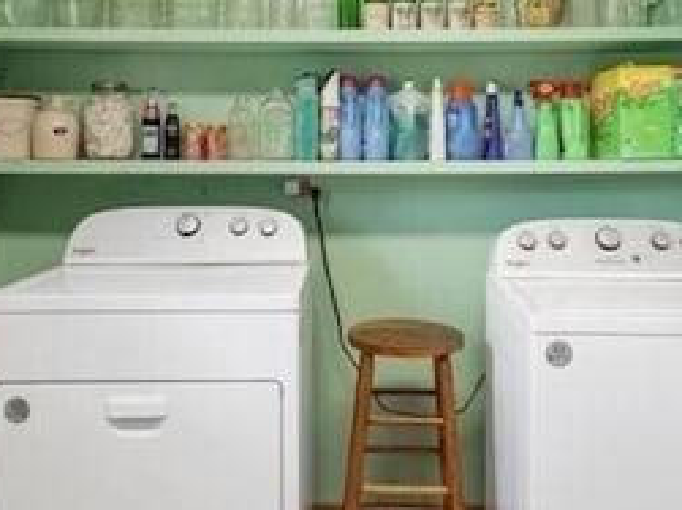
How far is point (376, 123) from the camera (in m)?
2.404
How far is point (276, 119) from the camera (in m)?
2.519
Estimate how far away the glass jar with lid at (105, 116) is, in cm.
243.6
